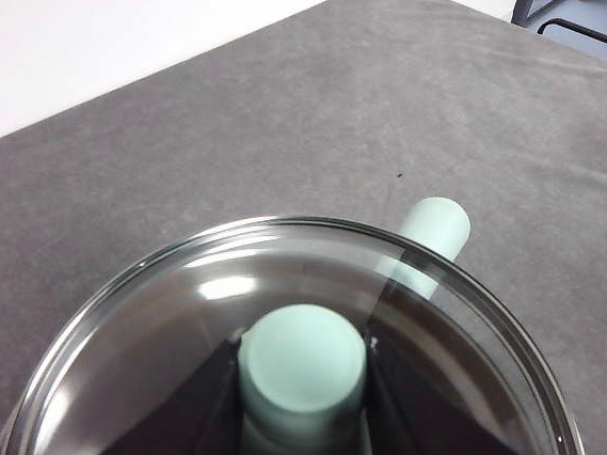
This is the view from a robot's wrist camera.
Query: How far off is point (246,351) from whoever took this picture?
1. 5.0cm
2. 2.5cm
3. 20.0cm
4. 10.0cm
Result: 4
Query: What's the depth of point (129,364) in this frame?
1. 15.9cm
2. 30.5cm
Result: 1
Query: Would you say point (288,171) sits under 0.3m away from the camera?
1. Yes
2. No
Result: 2
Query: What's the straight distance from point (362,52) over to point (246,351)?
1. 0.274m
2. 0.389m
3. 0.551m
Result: 3
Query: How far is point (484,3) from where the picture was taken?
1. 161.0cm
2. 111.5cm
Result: 2
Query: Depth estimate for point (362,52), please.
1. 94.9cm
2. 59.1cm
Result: 2
